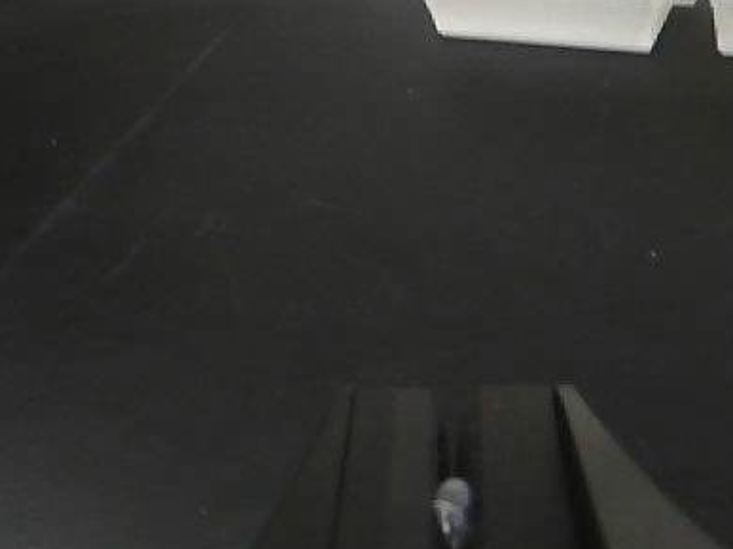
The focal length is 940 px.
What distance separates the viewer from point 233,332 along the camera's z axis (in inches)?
16.82

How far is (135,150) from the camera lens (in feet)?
1.789

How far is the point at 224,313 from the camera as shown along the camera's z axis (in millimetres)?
437

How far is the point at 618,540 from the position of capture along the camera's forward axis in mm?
81

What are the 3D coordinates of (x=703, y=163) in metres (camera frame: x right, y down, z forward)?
(0.152, -0.050, 0.409)

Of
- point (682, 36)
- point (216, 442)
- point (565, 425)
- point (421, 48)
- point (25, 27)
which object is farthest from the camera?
point (25, 27)

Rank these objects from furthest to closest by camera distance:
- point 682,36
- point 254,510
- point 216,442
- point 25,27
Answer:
1. point 25,27
2. point 682,36
3. point 216,442
4. point 254,510

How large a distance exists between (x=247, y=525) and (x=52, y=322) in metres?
0.166

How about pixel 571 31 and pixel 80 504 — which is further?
pixel 571 31

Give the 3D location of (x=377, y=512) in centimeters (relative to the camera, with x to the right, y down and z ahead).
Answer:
(0.1, 2.2, 9.0)

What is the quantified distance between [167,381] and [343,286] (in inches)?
3.36

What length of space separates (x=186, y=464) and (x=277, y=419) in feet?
0.128

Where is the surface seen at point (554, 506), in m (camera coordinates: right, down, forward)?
(0.019, 0.023, 0.094)

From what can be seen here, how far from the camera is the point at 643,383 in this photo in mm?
347

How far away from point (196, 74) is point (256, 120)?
0.247 ft

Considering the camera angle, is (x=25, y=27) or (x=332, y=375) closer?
(x=332, y=375)

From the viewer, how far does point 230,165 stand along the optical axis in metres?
0.510

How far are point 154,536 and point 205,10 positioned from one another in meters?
0.384

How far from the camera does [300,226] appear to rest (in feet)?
1.514

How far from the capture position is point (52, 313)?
0.471 m

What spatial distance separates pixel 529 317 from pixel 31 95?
1.281 ft

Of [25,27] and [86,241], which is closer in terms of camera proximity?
[86,241]

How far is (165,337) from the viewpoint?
1.438 feet
